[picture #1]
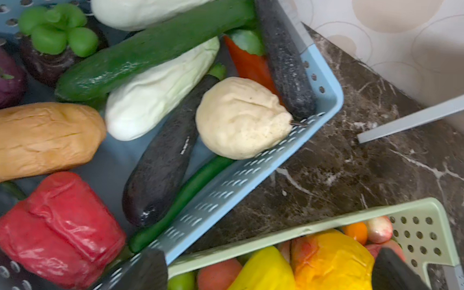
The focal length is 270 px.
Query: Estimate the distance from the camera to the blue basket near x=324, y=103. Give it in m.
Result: 0.267 m
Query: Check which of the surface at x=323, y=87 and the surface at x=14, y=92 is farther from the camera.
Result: the surface at x=323, y=87
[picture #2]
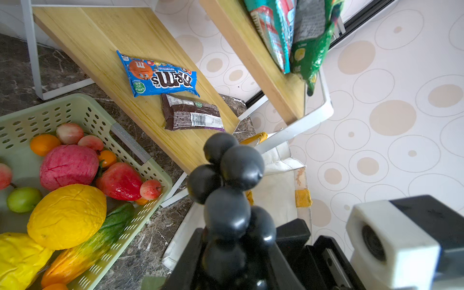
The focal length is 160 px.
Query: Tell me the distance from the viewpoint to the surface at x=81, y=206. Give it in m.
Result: 0.198 m
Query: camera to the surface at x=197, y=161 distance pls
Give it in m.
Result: 0.265 m
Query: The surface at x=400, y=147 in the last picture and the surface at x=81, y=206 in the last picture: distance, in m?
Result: 0.772 m
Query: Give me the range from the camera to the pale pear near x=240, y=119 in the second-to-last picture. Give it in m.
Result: 0.226 m
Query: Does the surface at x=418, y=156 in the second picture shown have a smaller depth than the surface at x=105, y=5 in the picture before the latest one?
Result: nope
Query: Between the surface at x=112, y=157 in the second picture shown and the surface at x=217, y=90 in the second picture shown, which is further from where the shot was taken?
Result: the surface at x=217, y=90 in the second picture shown
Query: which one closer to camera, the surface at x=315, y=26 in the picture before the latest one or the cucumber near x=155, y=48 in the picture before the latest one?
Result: the cucumber near x=155, y=48 in the picture before the latest one
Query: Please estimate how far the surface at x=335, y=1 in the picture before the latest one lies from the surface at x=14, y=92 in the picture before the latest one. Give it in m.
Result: 0.351 m
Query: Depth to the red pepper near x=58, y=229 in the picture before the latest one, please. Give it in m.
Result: 0.195 m
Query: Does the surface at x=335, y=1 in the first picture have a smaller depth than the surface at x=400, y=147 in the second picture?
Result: yep
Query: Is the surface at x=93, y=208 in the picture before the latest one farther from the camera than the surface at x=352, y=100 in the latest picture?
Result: nope
